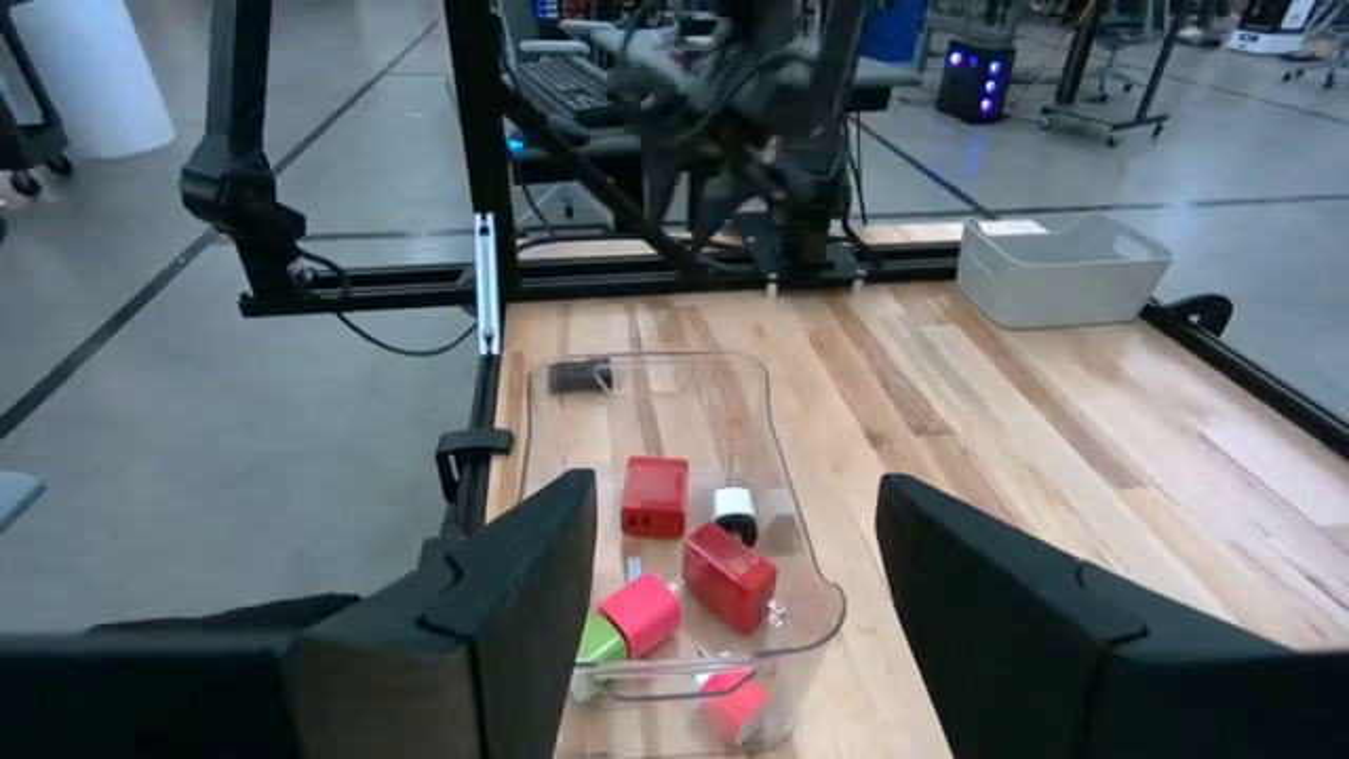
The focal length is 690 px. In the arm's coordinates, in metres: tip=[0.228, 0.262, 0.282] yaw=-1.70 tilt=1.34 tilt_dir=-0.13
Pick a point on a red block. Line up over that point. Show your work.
Red block: pixel (658, 475)
Where the gripper would land: below the image
Gap right in the image ≈ -0.026 m
Gap up in the image ≈ 0.306 m
Image right, in the arm's axes = (cos(yaw), sin(yaw)) = (cos(-1.70), sin(-1.70)) = (-0.129, -0.992)
Image up, in the arm's axes = (-sin(yaw), cos(yaw)) = (0.992, -0.129)
Move = gap right × image right + gap up × image up = -0.026 × (-0.129, -0.992) + 0.306 × (0.992, -0.129) = (0.307, -0.014) m
New position = tip + move = (0.228, 0.262) + (0.307, -0.014) = (0.535, 0.248) m
Distance to move = √(0.307² + (-0.014)²) = 0.307 m
Lined up already (within 0.02 m)? 0.307 ≥ 0.02, so no
